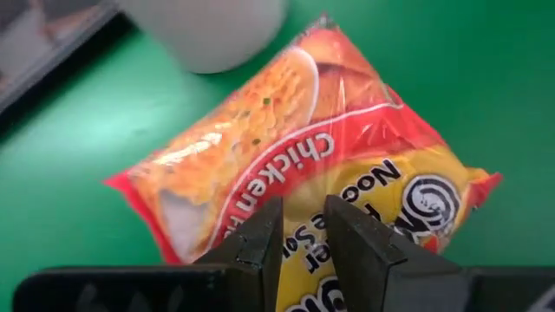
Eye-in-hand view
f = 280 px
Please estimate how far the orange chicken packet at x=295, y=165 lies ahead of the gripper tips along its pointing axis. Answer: 0.6 cm.
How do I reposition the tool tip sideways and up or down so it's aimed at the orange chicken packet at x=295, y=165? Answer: Left by 0.4 cm and up by 1.5 cm.
